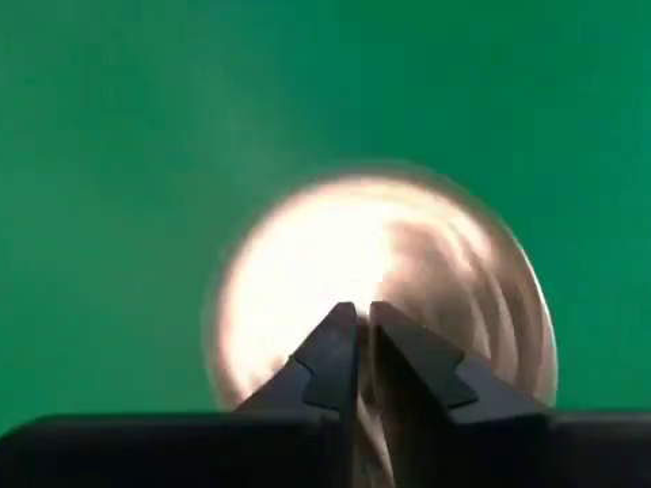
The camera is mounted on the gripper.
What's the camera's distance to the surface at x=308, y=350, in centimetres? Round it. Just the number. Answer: 8
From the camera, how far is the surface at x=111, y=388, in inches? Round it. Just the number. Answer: 7
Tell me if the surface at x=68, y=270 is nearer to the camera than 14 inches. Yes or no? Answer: Yes.
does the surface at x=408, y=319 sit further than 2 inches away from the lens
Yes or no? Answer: Yes.
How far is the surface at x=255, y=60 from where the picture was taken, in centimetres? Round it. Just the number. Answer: 18
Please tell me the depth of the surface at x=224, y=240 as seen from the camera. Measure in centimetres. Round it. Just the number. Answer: 17
